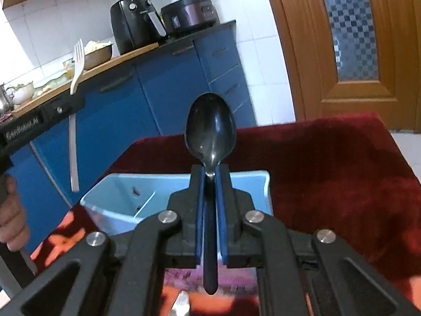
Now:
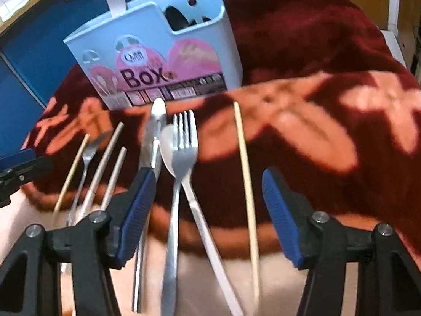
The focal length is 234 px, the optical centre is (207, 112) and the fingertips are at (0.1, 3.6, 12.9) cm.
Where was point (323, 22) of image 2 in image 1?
[376, 208]
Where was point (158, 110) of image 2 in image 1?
[181, 309]
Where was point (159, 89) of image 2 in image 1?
[185, 278]
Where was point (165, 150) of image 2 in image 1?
out of view
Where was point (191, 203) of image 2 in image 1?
out of view
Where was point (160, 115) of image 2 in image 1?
[183, 314]
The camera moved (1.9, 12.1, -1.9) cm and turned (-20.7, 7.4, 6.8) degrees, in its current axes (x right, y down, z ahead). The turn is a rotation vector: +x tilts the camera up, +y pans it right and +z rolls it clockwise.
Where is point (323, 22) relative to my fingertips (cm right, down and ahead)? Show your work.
Same point in image 1: (376, 208)
Lens distortion: too large to triangulate
Depth by eye ~ 25.3 cm
Right of the camera ~ 14.6 cm
Down from the camera ~ -11.3 cm
From the fingertips = (right, down, depth) - fingertips = (14.6, -11.3, 25.3) - (0.1, 3.6, 12.9) = (14.5, -14.9, 12.4) cm
Between the fingers? no
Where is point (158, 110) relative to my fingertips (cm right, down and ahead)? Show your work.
Same point in image 1: (181, 309)
Lens distortion: too large to triangulate
Depth by eye ~ 24.0 cm
Right of the camera = (x - centre x) * depth / focal length = (158 - 207) * 24.0 / 234 = -5.0 cm
Down from the camera = (y - centre y) * depth / focal length = (110 - 112) * 24.0 / 234 = -0.2 cm
From the fingertips = (right, down, depth) - fingertips = (-5.0, -0.2, 24.0) - (0.1, 3.6, 12.9) = (-5.1, -3.8, 11.1) cm
Between the fingers? no
